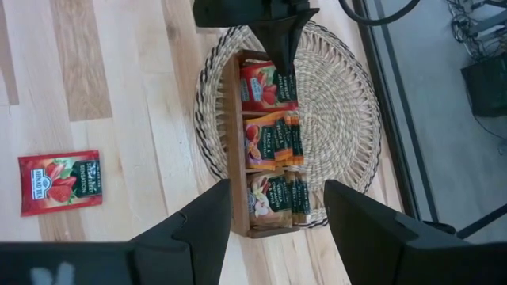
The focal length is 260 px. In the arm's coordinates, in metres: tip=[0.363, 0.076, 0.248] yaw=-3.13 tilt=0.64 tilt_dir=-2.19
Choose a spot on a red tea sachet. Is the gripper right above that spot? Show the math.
Red tea sachet: at (60, 176)
Where the gripper would land: (183, 183)
Offset right in the picture ≈ -0.138 m
Offset up in the picture ≈ 0.006 m
Picture right, in the arm's axes = (cos(yaw), sin(yaw)) = (cos(-3.13), sin(-3.13)) = (-1.000, -0.012)
Picture up, in the arm's axes = (-sin(yaw), cos(yaw)) = (0.012, -1.000)
Move = offset right * picture right + offset up * picture up = -0.138 * (-1.000, -0.012) + 0.006 * (0.012, -1.000) = (0.138, -0.004) m
Goal = tip + move = (0.363, 0.076) + (0.138, -0.004) = (0.501, 0.072) m
Length of the move = sqrt(0.138^2 + (-0.004)^2) = 0.138 m
Lined up (within 0.02 m)? 0.138 >= 0.02, so no
